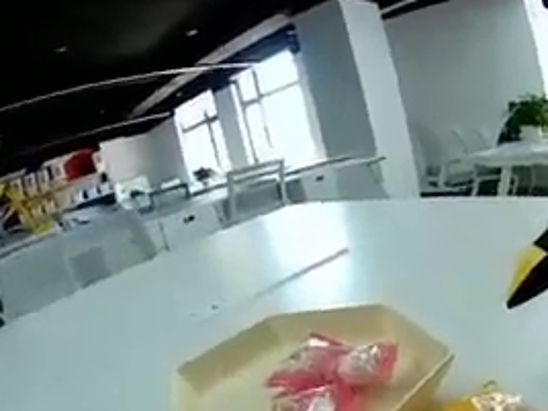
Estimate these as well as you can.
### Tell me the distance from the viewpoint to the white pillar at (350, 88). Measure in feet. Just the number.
13.3

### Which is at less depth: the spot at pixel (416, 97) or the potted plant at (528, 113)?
potted plant at (528, 113)

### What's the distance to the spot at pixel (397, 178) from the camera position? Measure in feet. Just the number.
13.3

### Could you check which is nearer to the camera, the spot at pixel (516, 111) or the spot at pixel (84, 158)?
spot at pixel (516, 111)

